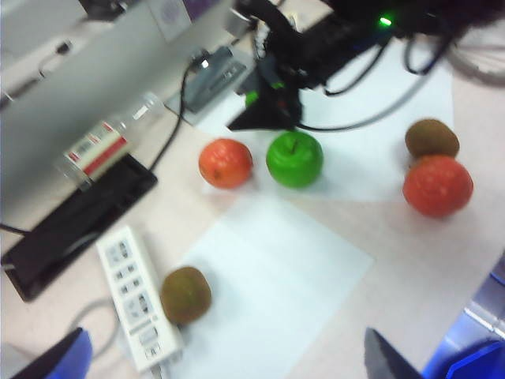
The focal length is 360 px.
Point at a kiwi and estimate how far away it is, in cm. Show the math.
Pixel: (186, 294)
Endpoints: (172, 270), (197, 319)
Size in the image = sqrt((197 - 172)**2 + (319 - 270)**2) = 55 px
Actual size ~ 6.7 cm
Distance = focal length * actual size / size in the image = 360 * 6.7 / 55 = 43.9 cm
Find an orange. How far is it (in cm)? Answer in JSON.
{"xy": [438, 185], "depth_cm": 41.4}
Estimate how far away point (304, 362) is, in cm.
41.8
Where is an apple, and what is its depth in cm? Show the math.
Pixel: (295, 159)
Endpoints: (266, 160), (323, 160)
Size in the image = 323 - 266 = 57 px
Actual size ~ 7.7 cm
Distance = focal length * actual size / size in the image = 360 * 7.7 / 57 = 48.6 cm
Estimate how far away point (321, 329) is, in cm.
43.0
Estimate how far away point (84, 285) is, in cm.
52.7
